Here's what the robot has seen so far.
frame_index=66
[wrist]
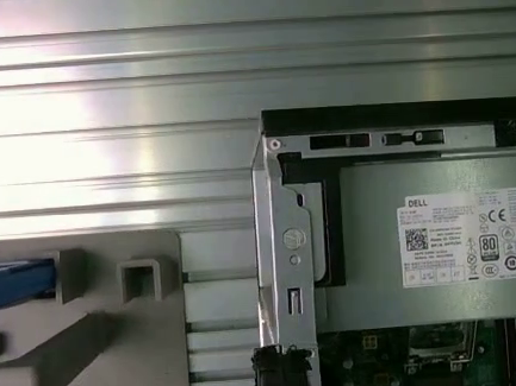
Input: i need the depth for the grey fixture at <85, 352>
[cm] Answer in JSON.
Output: {"answer_cm": 31.2}
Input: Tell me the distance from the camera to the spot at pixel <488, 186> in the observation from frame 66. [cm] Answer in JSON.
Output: {"answer_cm": 22.1}
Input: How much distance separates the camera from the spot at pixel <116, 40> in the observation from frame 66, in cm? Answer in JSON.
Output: {"answer_cm": 37.9}
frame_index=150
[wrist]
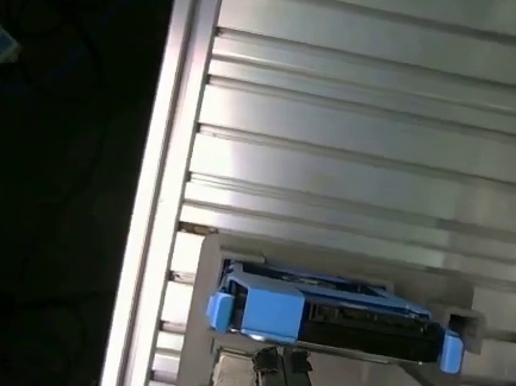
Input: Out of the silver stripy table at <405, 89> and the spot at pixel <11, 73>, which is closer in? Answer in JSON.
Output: {"answer": "silver stripy table at <405, 89>"}
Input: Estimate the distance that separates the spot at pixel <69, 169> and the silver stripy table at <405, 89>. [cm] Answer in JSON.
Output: {"answer_cm": 99.7}
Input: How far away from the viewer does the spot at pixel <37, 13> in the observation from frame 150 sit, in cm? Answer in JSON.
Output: {"answer_cm": 120.3}
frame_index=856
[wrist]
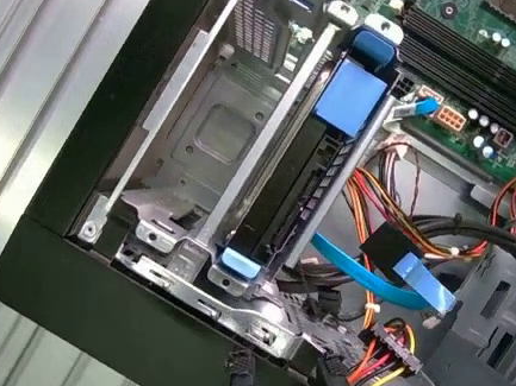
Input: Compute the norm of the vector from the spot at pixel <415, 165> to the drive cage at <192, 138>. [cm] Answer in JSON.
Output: {"answer_cm": 16.5}
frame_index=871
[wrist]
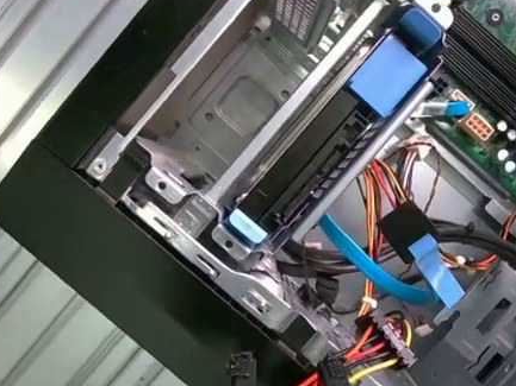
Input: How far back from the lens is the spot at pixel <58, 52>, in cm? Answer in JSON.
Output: {"answer_cm": 34.1}
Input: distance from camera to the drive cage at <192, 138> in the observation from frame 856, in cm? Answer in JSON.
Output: {"answer_cm": 34.8}
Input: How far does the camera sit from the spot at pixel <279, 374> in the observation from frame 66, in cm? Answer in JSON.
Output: {"answer_cm": 14.5}
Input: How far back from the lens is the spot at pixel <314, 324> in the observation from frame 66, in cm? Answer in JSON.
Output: {"answer_cm": 20.0}
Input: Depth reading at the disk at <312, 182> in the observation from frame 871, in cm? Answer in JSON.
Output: {"answer_cm": 19.5}
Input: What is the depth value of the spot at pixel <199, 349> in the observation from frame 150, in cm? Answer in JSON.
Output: {"answer_cm": 35.6}
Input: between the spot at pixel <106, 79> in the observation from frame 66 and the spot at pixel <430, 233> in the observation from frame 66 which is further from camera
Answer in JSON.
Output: {"answer": "spot at pixel <106, 79> in the observation from frame 66"}
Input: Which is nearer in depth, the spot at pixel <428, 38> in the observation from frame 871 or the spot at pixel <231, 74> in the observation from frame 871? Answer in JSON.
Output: {"answer": "spot at pixel <428, 38> in the observation from frame 871"}
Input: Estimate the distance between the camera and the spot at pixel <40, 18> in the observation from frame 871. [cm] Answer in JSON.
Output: {"answer_cm": 34.0}
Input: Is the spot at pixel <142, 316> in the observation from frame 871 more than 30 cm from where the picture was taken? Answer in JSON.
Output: {"answer": false}
